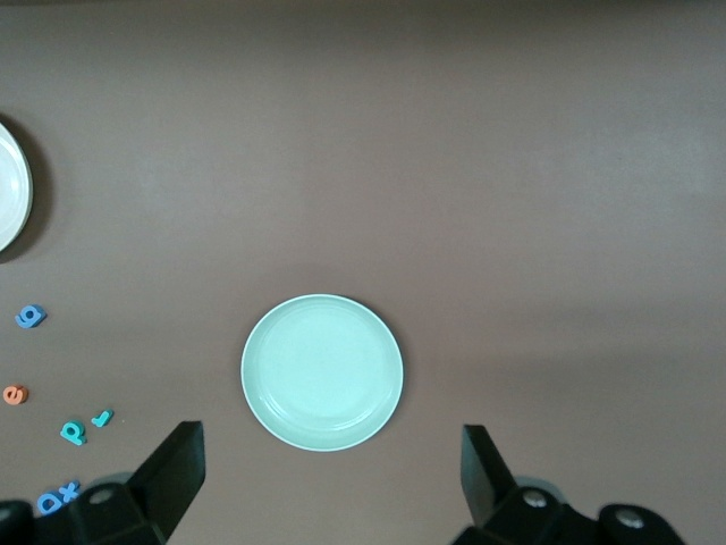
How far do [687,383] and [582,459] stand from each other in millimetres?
160

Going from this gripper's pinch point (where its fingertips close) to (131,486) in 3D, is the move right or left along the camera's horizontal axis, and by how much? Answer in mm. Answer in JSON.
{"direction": "left", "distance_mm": 51}

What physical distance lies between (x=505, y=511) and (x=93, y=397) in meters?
0.632

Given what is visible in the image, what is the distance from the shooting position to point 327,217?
54.0 centimetres

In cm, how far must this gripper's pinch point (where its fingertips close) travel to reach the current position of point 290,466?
46.4

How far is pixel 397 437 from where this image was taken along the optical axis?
22.23 inches

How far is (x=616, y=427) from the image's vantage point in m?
0.548

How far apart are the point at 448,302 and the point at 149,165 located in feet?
1.345

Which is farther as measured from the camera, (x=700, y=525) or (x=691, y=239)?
(x=700, y=525)

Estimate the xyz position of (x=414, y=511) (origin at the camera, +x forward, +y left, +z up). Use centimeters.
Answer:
(57.4, -6.4, -31.2)

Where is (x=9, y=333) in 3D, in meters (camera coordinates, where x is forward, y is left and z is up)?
(0.577, 0.473, -0.078)

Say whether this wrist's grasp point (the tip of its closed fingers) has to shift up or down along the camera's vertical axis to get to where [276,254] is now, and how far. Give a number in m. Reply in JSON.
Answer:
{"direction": "up", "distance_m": 0.084}

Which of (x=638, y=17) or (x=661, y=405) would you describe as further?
(x=661, y=405)

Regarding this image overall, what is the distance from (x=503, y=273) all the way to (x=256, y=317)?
1.023 feet

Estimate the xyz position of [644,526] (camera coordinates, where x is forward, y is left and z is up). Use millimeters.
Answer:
(92, -59, -53)

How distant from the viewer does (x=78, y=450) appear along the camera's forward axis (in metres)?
0.590

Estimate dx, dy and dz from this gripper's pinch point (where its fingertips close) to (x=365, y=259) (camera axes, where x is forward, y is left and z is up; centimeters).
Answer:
(37.9, -1.1, 7.8)

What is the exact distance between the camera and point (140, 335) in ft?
1.865

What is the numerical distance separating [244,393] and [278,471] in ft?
0.377

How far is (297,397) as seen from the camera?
1.843 ft

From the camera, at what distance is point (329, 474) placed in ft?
1.887

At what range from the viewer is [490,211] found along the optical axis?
1.736 feet

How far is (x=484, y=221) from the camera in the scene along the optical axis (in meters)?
0.531

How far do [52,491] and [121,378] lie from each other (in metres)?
0.195
